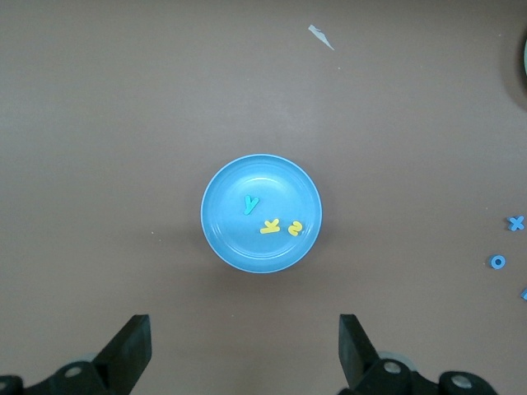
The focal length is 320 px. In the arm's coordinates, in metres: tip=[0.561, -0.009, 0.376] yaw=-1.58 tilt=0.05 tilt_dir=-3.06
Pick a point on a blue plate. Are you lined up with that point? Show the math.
Blue plate: at (260, 203)
Spot straight below the gripper: (259, 206)
Offset right in the picture ≈ 0.002 m
Offset up in the picture ≈ 0.005 m
Picture right, in the arm's axes = (cos(yaw), sin(yaw)) = (cos(-1.58), sin(-1.58)) = (-0.009, -1.000)
Picture up, in the arm's axes = (-sin(yaw), cos(yaw)) = (1.000, -0.009)
Move = offset right × picture right + offset up × picture up = 0.002 × (-0.009, -1.000) + 0.005 × (1.000, -0.009) = (0.005, -0.002) m
Target = tip + move = (0.561, -0.009) + (0.005, -0.002) = (0.566, -0.011) m
Distance to move = √(0.005² + (-0.002)²) = 0.005 m
Lined up (within 0.02 m)? 0.005 < 0.02, so yes
